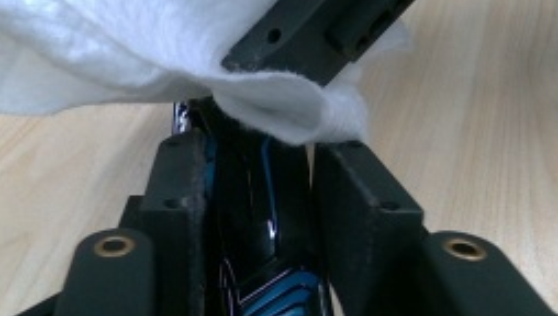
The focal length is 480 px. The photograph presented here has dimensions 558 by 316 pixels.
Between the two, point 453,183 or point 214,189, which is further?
point 453,183

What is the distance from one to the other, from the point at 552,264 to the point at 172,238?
0.144 m

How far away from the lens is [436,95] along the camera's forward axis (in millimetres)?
208

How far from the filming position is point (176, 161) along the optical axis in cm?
8.9

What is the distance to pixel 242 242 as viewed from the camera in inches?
3.59

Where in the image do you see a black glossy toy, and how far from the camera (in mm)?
[262, 238], 91 mm

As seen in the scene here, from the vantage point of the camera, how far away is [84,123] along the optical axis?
18.8 cm

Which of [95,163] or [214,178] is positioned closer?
[214,178]

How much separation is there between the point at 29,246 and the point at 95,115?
2.37 inches

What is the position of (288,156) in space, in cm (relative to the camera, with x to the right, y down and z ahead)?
(0.2, 0.0, 10.4)

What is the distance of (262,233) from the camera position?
92mm

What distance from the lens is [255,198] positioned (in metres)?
0.096

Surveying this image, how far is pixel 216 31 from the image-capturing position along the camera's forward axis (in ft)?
0.315

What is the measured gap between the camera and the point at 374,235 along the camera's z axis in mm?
77

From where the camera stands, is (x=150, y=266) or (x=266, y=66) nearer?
(x=150, y=266)

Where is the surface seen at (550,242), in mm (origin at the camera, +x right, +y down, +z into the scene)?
(90, 28, 174)

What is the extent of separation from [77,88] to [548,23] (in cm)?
22.3

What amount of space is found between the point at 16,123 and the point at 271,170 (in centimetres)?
13.9
